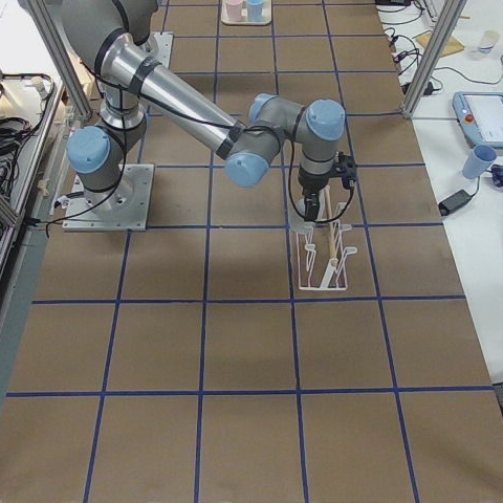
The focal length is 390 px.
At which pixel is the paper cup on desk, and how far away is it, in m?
(488, 41), 1.672 m
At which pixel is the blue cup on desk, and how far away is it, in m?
(481, 156), 1.308 m
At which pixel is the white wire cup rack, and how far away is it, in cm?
(321, 255), 113.1 cm
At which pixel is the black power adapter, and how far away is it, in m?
(451, 203), 1.286 m
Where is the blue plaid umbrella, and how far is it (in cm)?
(501, 175), 133.1 cm
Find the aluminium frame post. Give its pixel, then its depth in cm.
(446, 22), 110.3 cm
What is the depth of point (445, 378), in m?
0.955
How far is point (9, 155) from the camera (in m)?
2.179
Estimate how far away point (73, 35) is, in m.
0.679
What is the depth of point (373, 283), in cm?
108.7
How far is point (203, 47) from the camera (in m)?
1.624
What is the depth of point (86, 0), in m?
0.671
